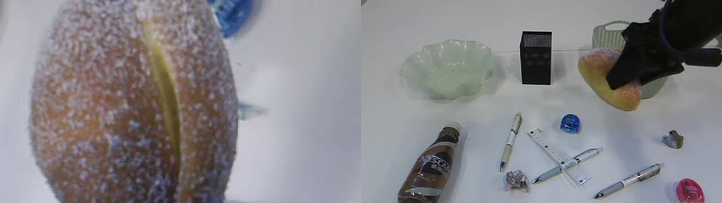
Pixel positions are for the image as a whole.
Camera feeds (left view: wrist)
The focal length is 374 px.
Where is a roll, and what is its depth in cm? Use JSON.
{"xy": [134, 115], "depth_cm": 8.3}
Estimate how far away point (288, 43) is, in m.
0.271
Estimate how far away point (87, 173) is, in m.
0.084
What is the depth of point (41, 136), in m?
0.090
